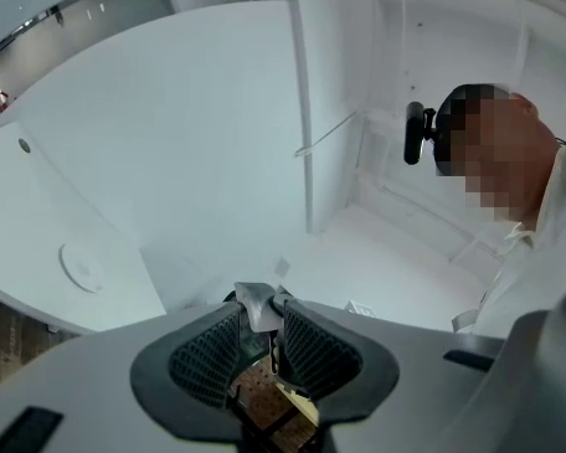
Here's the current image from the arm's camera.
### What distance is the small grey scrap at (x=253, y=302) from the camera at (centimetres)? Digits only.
25.1

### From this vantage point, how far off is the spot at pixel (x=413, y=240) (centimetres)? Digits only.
241.3

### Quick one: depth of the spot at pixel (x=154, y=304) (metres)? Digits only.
0.619

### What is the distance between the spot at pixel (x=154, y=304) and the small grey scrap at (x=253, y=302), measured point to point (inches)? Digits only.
24.6

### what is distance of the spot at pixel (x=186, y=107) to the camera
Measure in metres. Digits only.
0.673

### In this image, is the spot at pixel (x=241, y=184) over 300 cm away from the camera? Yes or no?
no

